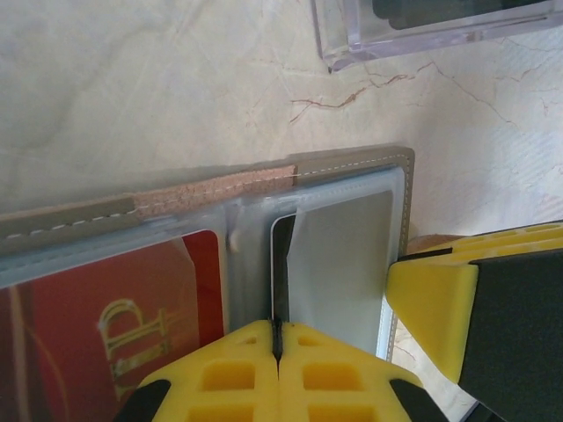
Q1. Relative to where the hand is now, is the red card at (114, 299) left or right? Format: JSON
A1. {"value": "left"}

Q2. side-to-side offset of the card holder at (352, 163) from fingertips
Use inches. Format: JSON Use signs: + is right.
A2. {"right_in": 0.9}

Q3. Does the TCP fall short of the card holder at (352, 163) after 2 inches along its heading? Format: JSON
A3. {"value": false}

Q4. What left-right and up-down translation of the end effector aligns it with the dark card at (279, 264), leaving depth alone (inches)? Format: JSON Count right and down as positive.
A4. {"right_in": 0.0, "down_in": -0.7}

